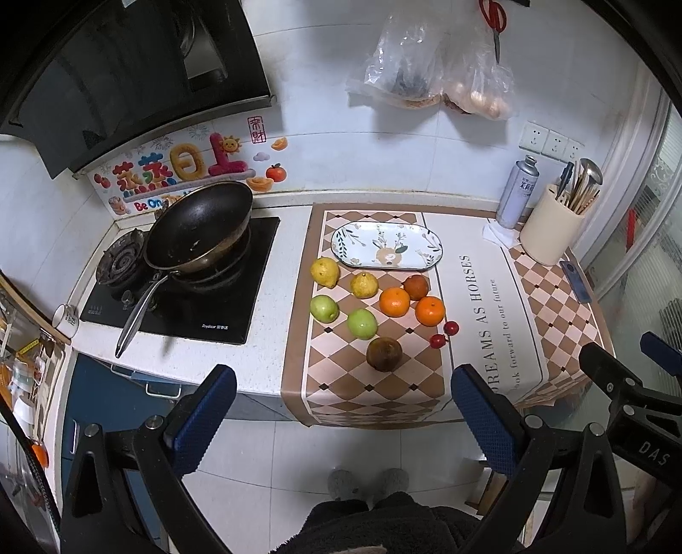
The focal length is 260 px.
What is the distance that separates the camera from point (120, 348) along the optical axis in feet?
1.122

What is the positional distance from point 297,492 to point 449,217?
1.258 metres

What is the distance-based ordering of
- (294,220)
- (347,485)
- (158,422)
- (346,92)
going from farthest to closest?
(347,485), (294,220), (346,92), (158,422)

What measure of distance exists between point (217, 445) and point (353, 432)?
68.5 centimetres

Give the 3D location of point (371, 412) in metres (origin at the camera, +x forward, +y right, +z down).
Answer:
(0.496, 0.060, 0.255)

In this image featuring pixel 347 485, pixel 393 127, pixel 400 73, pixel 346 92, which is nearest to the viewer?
pixel 400 73

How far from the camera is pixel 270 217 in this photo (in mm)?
744

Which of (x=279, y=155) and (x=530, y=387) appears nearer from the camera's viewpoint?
(x=530, y=387)

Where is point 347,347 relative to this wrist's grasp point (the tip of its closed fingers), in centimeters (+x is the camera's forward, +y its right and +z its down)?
(37.3, 1.1, 8.0)

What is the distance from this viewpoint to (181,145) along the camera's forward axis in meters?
0.583

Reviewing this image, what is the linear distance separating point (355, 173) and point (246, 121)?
0.342 meters

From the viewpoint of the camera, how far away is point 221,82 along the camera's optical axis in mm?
378

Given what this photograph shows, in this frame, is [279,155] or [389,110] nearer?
[389,110]

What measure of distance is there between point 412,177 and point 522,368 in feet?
1.909

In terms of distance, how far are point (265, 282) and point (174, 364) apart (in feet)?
0.968

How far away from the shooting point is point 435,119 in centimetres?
53.3

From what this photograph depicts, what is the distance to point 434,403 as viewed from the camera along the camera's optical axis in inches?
18.21

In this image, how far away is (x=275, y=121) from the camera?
55.8cm

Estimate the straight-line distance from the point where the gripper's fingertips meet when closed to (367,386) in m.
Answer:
0.359

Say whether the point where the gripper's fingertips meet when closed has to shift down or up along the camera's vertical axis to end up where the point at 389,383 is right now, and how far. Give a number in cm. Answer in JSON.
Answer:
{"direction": "down", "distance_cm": 14.0}

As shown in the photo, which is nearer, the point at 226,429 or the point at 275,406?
the point at 275,406

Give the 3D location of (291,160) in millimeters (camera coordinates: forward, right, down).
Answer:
(661, -142, -360)

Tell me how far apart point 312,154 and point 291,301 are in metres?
0.402

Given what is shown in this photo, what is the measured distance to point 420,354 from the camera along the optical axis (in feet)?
1.600

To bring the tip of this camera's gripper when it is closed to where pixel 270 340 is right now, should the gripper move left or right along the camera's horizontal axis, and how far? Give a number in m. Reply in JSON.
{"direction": "left", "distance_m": 0.146}

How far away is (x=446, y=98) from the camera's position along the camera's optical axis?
0.454m

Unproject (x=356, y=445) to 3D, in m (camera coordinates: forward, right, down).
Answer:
(1.026, 0.067, 0.707)
